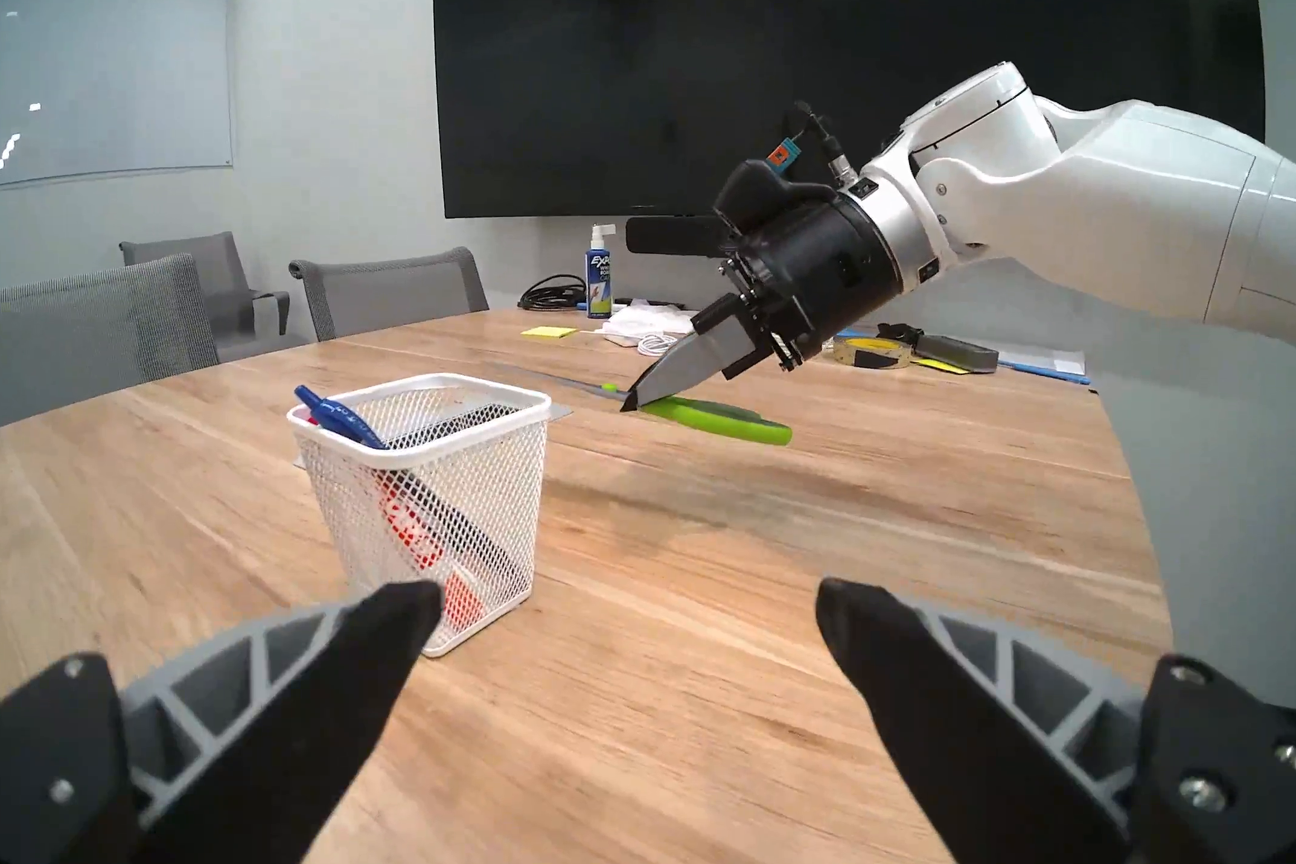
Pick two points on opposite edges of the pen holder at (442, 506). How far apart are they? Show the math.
Physical size ≈ 13.6 cm
Edges: (407, 378), (495, 619)
Size in the image = sqrt((495 - 407)^2 + (619 - 378)^2) = 257 px
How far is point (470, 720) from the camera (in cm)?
23.4
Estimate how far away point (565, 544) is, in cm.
36.8
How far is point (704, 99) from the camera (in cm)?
106.3
